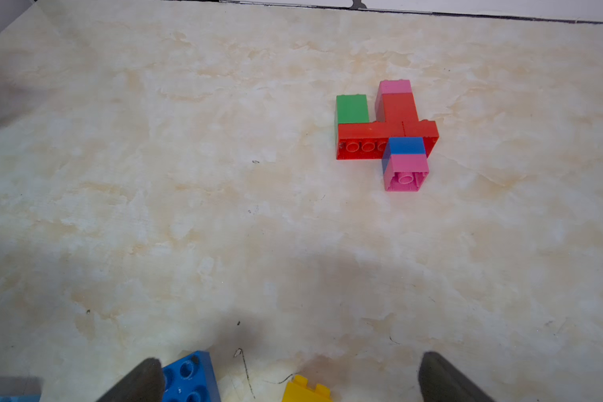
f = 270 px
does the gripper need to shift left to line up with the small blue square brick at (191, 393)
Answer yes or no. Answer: Yes
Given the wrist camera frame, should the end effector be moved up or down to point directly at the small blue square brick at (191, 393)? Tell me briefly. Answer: Move the hand down.
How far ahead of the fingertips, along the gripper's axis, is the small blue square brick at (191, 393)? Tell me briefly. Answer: The small blue square brick at (191, 393) is 3.2 cm ahead.
